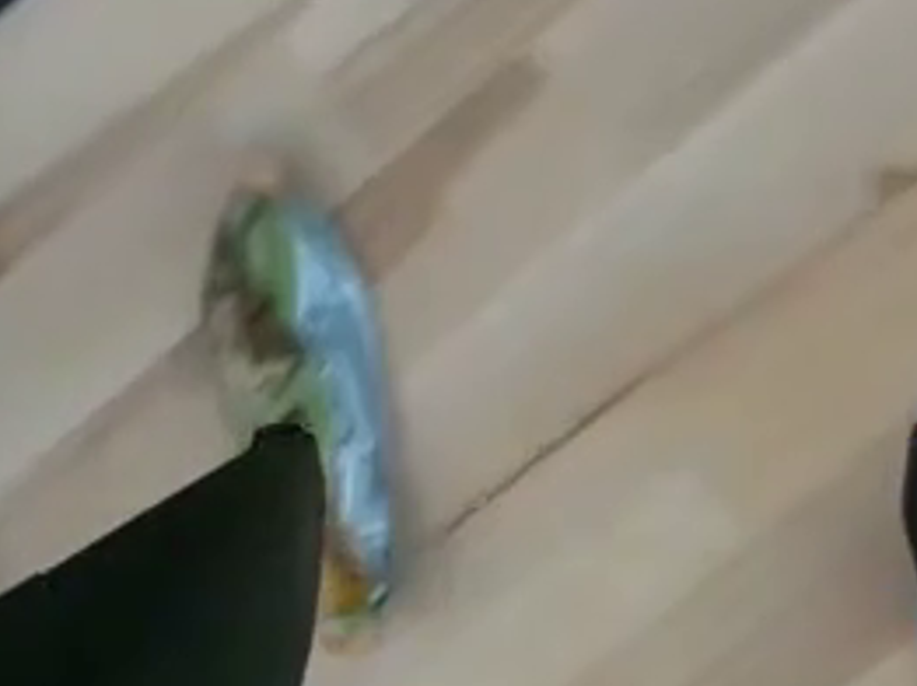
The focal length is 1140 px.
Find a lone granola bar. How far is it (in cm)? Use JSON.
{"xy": [295, 390], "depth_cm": 27.5}
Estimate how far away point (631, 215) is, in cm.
28.6
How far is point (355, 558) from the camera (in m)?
0.28
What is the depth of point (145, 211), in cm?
29.4
